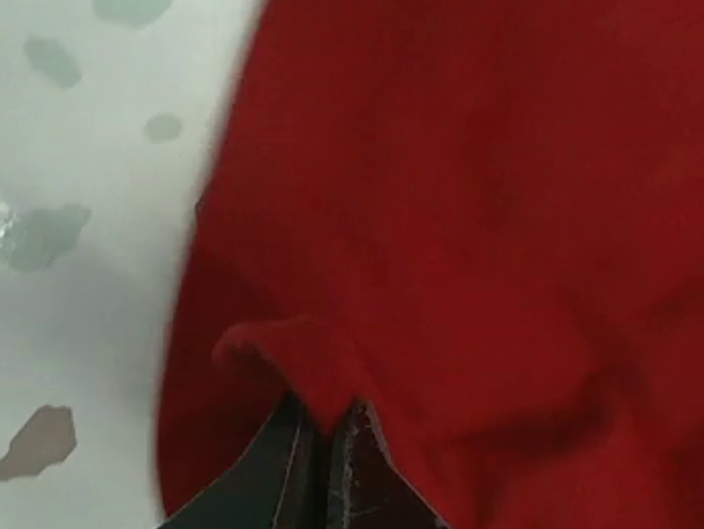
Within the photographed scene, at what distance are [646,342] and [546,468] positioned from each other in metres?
0.04

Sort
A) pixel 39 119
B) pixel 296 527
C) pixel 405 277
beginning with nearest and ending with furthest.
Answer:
pixel 296 527, pixel 39 119, pixel 405 277

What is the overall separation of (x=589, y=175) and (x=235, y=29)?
0.275 feet

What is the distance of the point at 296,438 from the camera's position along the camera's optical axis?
4.55 inches

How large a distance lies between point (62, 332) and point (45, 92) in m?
0.05

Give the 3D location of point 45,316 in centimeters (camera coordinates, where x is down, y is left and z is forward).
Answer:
(1.1, 6.3, 16.5)

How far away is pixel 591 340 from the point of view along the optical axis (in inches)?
7.37

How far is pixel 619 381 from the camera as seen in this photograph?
0.19m

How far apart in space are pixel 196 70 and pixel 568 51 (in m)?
0.08

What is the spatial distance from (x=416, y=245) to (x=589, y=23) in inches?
2.41

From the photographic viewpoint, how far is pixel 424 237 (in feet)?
0.58

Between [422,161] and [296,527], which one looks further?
[422,161]

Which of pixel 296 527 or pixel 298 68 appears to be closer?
pixel 296 527

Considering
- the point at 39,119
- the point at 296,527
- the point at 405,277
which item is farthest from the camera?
the point at 405,277

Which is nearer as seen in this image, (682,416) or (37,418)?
(37,418)

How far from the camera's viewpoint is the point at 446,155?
0.571ft

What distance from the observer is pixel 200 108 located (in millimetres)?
163

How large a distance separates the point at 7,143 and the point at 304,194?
0.06 meters

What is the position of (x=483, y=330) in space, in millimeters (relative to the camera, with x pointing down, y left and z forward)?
(15, -30, 182)

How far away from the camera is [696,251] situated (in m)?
0.18

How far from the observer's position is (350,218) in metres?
0.17

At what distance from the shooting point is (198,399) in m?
0.17

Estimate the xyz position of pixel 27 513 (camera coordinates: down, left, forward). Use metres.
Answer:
(0.054, 0.071, 0.173)
